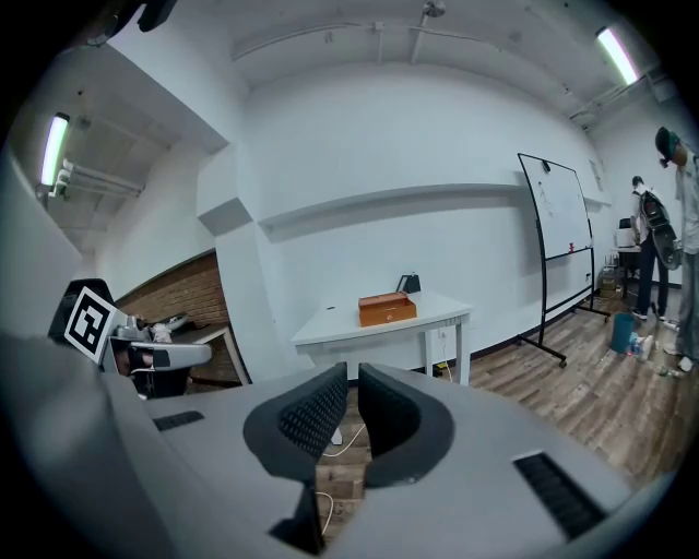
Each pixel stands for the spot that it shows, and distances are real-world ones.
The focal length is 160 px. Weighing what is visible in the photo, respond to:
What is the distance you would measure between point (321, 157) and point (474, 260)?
1484mm

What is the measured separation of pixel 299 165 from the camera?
1070mm

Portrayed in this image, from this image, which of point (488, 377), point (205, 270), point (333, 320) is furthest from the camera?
point (205, 270)

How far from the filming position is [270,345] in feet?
3.81

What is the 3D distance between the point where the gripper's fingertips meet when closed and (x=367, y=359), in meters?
1.40

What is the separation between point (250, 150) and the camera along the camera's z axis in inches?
41.66

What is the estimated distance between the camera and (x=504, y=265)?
1.20 m

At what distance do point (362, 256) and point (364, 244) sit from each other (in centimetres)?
9.5

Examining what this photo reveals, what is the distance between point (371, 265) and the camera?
126.4cm

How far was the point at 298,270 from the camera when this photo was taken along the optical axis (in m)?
1.30

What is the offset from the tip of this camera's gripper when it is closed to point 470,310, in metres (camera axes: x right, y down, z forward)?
(0.539, 0.083, 0.532)

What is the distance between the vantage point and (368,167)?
3.456 feet

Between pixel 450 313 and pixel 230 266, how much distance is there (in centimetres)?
147.7

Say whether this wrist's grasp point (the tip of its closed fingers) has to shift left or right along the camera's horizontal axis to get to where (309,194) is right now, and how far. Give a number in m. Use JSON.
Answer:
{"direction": "left", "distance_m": 0.287}

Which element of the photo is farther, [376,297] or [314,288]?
[314,288]

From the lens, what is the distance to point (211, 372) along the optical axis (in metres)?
1.47

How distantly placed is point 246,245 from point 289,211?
16.48 inches

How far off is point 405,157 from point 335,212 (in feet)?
2.24

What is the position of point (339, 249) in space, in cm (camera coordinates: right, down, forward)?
(-9.1, -23.9, 126.9)

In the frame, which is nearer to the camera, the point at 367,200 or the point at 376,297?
the point at 376,297

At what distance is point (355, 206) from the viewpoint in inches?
48.75

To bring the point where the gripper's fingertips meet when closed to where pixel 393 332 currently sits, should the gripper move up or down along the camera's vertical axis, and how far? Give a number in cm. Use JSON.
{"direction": "down", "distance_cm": 16.3}

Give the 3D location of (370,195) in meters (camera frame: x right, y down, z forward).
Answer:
(0.146, -0.617, 1.127)

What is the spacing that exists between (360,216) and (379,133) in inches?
27.24

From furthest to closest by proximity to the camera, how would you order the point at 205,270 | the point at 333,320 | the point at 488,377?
the point at 205,270 > the point at 488,377 > the point at 333,320

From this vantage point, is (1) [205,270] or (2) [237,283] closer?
(2) [237,283]

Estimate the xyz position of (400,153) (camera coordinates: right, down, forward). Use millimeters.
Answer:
(370, -952, 1035)
